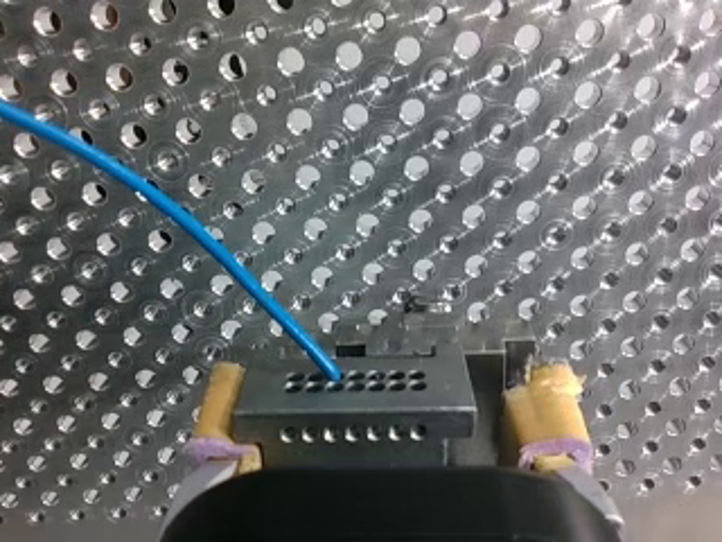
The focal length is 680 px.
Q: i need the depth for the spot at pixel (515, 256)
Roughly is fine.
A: 295mm
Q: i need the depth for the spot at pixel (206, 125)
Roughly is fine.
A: 284mm
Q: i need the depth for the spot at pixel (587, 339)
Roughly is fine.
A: 308mm
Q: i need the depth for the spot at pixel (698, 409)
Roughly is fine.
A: 317mm
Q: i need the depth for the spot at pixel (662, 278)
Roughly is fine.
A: 294mm
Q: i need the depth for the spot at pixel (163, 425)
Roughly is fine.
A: 345mm
